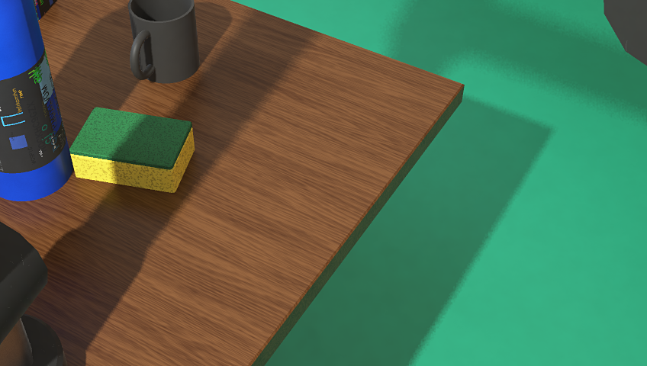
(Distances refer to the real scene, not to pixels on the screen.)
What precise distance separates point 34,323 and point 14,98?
21.1 cm

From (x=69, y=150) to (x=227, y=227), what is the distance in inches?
7.53

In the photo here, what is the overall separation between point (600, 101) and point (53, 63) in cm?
132.3

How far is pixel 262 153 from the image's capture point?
3.209 feet

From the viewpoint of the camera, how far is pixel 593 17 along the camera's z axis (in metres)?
2.24

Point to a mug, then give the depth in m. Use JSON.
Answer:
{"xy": [163, 40], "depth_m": 1.017}

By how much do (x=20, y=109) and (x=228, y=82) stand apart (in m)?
0.28

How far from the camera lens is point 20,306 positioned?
2.222 ft

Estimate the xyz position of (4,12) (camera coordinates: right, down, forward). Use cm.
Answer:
(-27.3, -14.6, 77.4)

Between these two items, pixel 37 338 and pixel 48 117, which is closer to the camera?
pixel 37 338

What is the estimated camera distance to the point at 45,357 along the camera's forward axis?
74.7 cm

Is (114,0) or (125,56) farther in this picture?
(114,0)

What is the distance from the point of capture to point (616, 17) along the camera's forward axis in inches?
13.86

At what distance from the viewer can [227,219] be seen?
0.91 metres

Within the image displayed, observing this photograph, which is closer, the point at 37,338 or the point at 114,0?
the point at 37,338

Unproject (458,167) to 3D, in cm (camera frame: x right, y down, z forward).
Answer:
(27.6, -3.2, 185.1)

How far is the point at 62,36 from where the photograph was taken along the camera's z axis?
112.0 cm

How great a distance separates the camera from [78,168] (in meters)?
0.93
